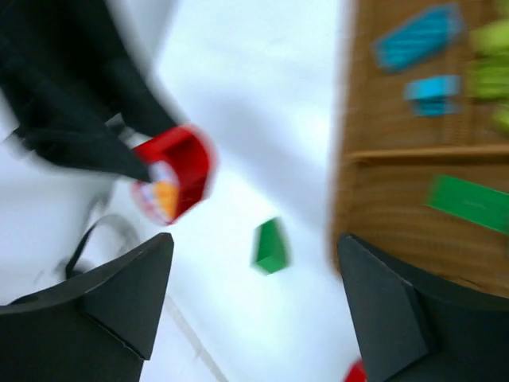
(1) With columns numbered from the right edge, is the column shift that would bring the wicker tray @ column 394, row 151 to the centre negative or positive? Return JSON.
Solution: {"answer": "positive"}
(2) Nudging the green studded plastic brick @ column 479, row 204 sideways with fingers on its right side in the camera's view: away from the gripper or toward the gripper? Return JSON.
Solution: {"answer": "toward the gripper"}
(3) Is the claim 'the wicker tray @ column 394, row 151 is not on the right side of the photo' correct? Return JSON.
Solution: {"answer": "no"}
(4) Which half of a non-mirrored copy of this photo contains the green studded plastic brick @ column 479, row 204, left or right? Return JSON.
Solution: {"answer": "right"}
